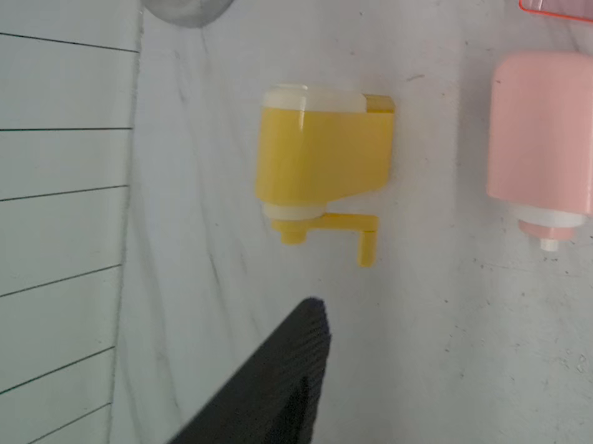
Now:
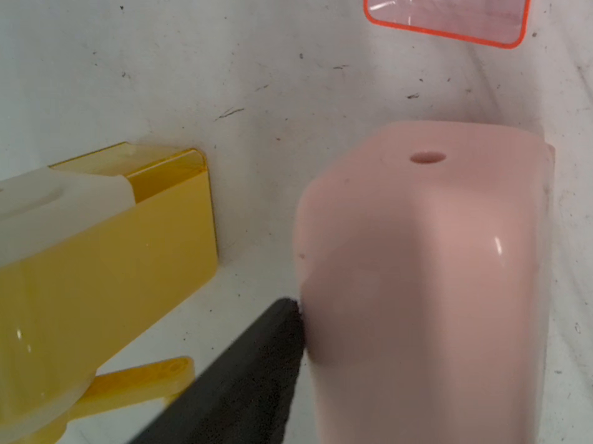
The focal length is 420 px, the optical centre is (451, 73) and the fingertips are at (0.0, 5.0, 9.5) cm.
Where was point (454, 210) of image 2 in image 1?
[570, 66]
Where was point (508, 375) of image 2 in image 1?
[592, 150]
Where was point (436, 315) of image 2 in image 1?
[557, 113]
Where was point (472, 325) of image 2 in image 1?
[575, 117]
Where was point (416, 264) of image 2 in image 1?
[550, 86]
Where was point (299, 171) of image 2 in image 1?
[453, 116]
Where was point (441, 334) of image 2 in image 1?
[559, 123]
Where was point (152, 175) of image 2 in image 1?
[374, 100]
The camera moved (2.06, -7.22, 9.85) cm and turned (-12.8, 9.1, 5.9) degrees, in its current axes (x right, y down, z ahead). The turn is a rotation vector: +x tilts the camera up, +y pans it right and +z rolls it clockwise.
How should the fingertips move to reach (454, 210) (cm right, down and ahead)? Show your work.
In image 1: (570, 66)
Lens distortion: small
Without the rotation = (570, 66) rotated by (12.8, -9.1, -5.9) degrees = (497, -37)
Parallax in y = -37 - 210 = -247 px
Pixels from centre = -37 - 73 = -110 px
Depth = (focal length * move down - pixels from centre * move ahead) / parallax = (420 * (-7.22) - (-110) * 9.85) / (-247) = (-3032.4 - (-1083.5)) / (-247) = -1948.9 / (-247) = 7.9 cm
Right of the camera ≈ 0.1 cm
Down from the camera ≈ 2.4 cm
From the fingertips = (right, down, depth) - fingertips = (0.1, 2.4, 7.9) - (0.0, 5.0, 9.5) = (0.1, -2.6, -1.6) cm
Is that point where the fingertips would close? no
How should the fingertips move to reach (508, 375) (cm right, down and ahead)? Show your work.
In image 1: (592, 150)
Lens distortion: small
Without the rotation = (592, 150) rotated by (12.8, -9.1, -5.9) degrees = (522, 43)
Parallax in y = 43 - 375 = -332 px
Pixels from centre = 43 - 73 = -30 px
Depth = (focal length * move down - pixels from centre * move ahead) / parallax = (420 * (-7.22) - (-30) * 9.85) / (-332) = (-3032.4 - (-295.5)) / (-332) = -2736.9 / (-332) = 8.2 cm
Right of the camera ≈ 1.1 cm
Down from the camera ≈ 5.5 cm
From the fingertips = (right, down, depth) - fingertips = (1.1, 5.5, 8.2) - (0.0, 5.0, 9.5) = (1.1, 0.5, -1.3) cm
Is that point where the fingertips would close? yes
